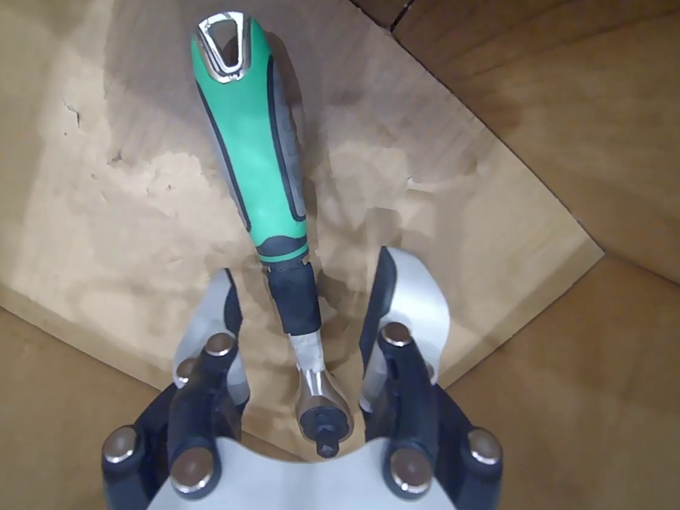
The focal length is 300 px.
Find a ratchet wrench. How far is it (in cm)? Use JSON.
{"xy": [252, 144], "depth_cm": 10.0}
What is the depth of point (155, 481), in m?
0.07
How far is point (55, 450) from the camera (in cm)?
13.2
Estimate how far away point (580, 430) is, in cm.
11.3
